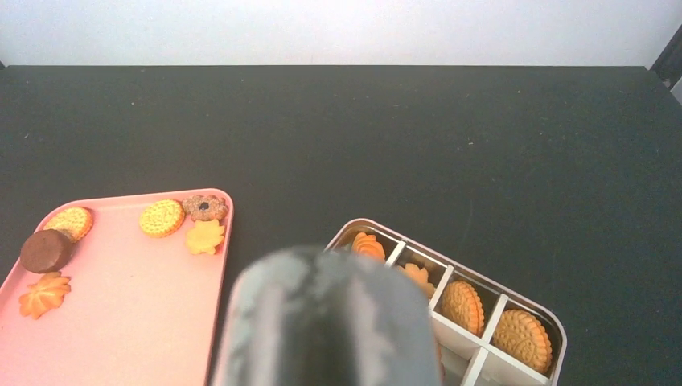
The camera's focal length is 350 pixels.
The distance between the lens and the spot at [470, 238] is 35 cm.
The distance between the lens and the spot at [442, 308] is 29 cm.
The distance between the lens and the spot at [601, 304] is 30 cm.
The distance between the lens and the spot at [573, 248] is 33 cm.
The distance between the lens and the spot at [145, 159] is 46 cm.
